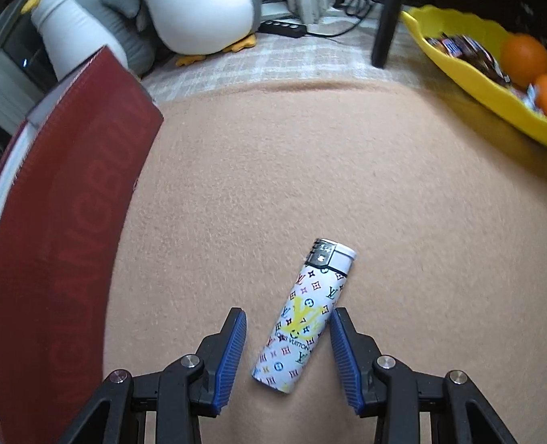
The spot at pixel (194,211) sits 16.2 centimeters from the camera.
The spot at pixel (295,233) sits 14.0 centimeters from the camera.
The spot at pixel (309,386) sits 10.7 centimeters from the camera.
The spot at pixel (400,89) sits 16.9 centimeters from the camera.
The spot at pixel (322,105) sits 17.6 centimeters from the camera.
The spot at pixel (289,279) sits 13.1 centimeters from the camera.
